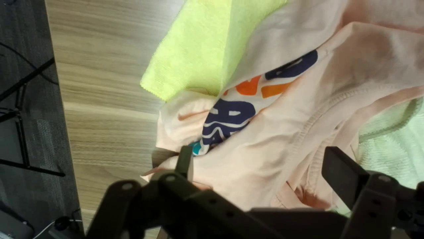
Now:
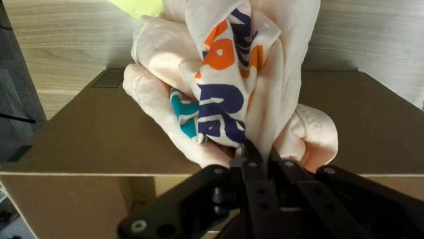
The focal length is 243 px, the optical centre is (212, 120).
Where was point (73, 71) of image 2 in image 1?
hidden
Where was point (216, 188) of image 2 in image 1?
on the gripper
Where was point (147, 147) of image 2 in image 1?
out of view
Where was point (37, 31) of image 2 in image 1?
[98, 148]
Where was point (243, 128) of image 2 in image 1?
moved
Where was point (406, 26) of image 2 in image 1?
out of view
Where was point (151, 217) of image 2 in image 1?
on the gripper
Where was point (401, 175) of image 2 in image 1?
out of view
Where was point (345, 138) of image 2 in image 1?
out of view
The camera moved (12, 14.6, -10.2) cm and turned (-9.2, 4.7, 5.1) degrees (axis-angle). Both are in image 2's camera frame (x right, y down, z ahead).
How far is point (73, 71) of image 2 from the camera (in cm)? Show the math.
Same point in image 1: hidden, so can't triangulate
Estimated depth ≈ 43.8 cm
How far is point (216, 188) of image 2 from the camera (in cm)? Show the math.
Same point in image 1: it moves with the camera, so can't triangulate
Estimated depth ≈ 11.3 cm
